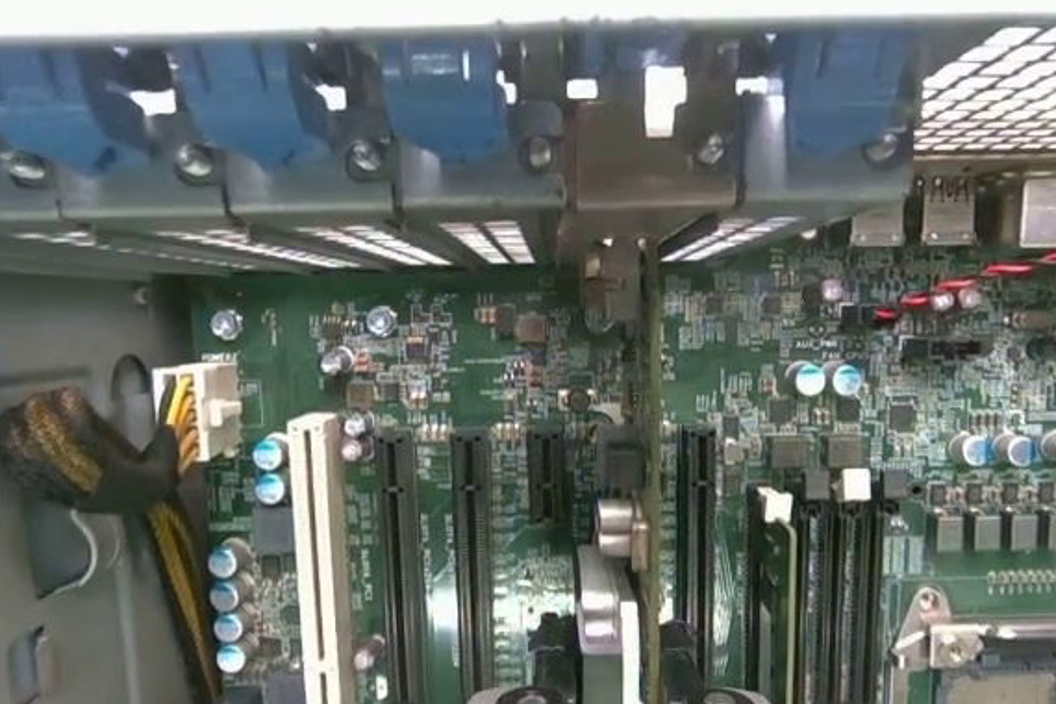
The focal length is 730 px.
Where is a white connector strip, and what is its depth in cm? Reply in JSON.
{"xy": [315, 432], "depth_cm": 18.6}
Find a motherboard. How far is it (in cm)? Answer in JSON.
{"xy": [956, 423], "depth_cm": 20.1}
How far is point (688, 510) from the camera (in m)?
0.20
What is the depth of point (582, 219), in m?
0.10
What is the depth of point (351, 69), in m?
0.08
